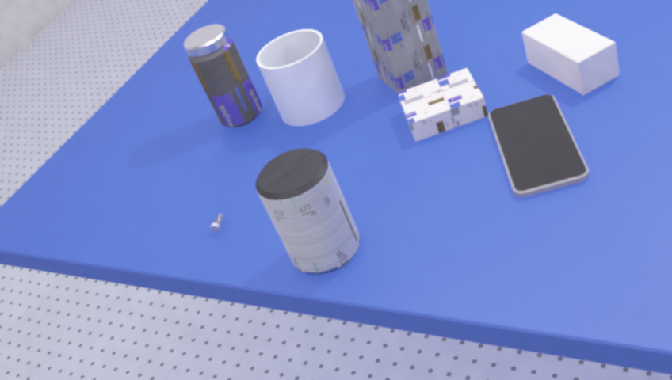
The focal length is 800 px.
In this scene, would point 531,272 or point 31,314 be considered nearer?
point 531,272

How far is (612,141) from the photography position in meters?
0.810

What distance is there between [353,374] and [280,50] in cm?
69.2

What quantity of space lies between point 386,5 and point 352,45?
0.734ft

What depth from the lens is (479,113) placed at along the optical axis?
35.72 inches

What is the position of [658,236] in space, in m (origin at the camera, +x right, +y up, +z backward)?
(0.282, -0.040, -0.696)

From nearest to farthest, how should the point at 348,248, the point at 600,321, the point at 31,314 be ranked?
the point at 600,321 → the point at 348,248 → the point at 31,314

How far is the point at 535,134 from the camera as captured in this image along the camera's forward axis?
844 mm

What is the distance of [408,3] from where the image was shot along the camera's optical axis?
0.938m

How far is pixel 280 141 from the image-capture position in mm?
1015

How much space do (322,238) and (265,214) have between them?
158mm

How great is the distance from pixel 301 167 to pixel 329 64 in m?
0.285

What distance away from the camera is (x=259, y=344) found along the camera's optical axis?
1.620 metres

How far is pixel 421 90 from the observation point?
3.104 feet

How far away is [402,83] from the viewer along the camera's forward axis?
0.989m

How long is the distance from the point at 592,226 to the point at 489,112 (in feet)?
0.724

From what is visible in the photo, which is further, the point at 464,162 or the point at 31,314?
the point at 31,314

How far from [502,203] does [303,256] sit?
20.5 centimetres

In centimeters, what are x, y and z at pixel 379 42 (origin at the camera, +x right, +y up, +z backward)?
(5.3, 17.9, -96.7)

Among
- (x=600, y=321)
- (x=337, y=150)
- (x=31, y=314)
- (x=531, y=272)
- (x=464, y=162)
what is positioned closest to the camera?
(x=600, y=321)

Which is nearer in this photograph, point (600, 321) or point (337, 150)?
point (600, 321)

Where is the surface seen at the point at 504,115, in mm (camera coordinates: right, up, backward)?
(187, 82, -888)

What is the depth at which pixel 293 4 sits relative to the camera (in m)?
1.328
